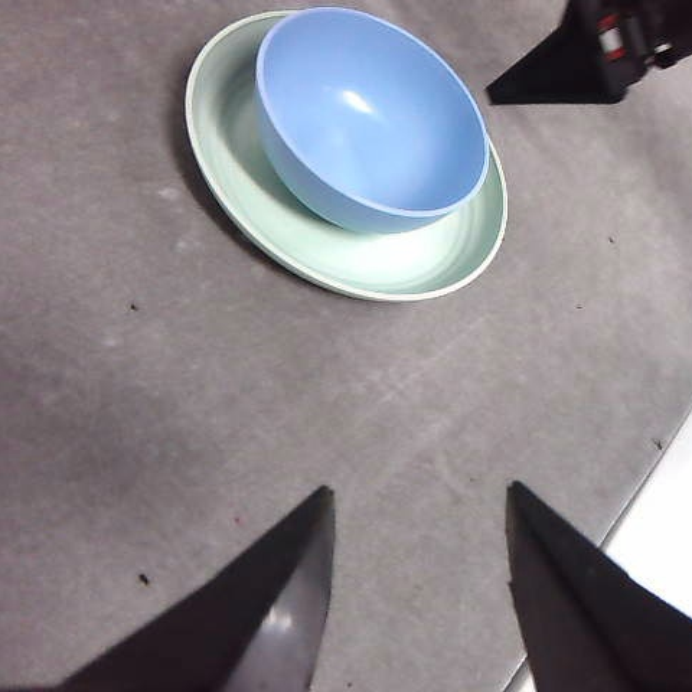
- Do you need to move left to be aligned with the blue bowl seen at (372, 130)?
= Yes.
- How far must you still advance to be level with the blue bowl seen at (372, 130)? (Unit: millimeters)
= 342
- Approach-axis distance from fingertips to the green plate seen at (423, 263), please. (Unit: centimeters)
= 29.3
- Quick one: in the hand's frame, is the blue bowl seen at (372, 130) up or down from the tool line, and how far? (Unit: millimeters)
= 54 up
